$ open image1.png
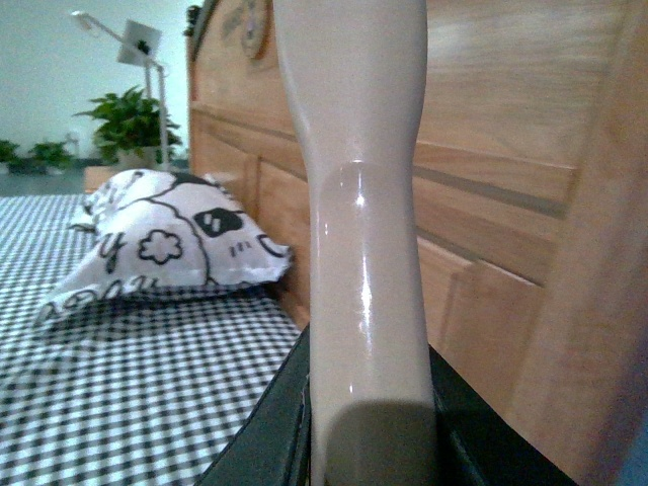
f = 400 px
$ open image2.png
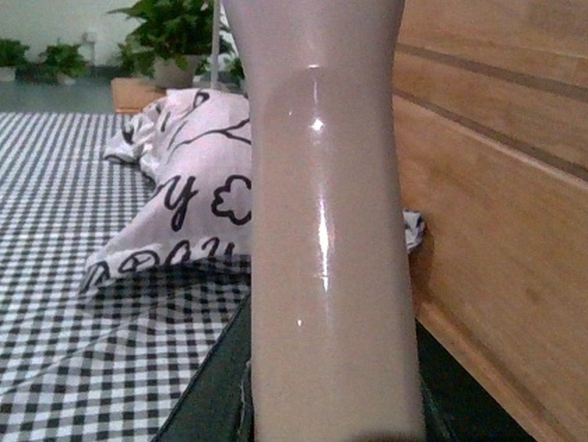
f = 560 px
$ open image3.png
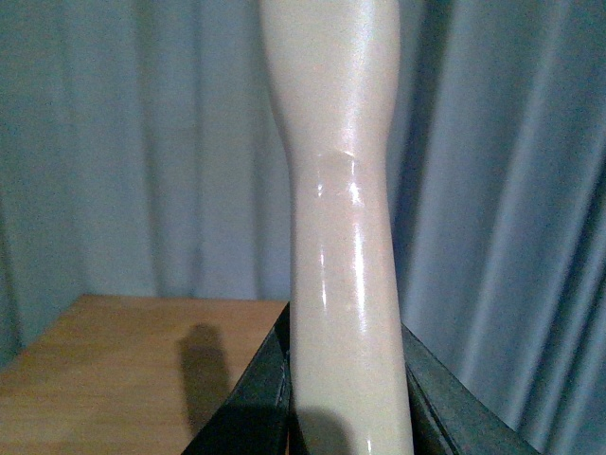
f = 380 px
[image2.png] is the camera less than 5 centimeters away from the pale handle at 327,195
No.
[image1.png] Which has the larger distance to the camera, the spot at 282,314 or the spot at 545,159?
The spot at 282,314 is more distant.
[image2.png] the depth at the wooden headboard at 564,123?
Maybe 49.1 centimeters.
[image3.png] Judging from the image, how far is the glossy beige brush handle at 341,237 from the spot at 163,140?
That's roughly 58.6 centimeters.
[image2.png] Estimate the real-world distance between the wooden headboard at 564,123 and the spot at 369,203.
Roughly 47.5 centimeters.
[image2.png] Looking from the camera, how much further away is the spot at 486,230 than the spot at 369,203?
By about 52.9 centimeters.
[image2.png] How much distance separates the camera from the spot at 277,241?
About 8.1 centimeters from the camera.
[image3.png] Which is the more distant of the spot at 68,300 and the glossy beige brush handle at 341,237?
Farther: the spot at 68,300
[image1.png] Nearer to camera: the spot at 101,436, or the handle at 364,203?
The closer one is the handle at 364,203.
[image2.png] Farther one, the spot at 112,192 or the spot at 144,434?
It would be the spot at 112,192.
